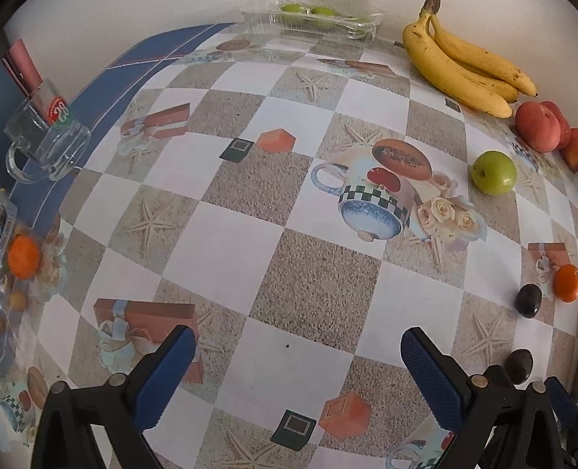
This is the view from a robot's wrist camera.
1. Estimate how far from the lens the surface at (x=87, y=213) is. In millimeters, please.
It's roughly 178 mm from the lens.
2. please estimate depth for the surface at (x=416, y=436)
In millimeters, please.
The depth is 101 mm.
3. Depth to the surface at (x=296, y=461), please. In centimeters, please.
Maybe 10.1 cm.
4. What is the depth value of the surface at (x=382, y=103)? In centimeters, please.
The surface at (x=382, y=103) sits about 20.7 cm away.
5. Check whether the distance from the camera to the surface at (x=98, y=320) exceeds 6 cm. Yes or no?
Yes
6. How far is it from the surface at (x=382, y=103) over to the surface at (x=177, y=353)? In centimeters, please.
Just about 25.6 cm.
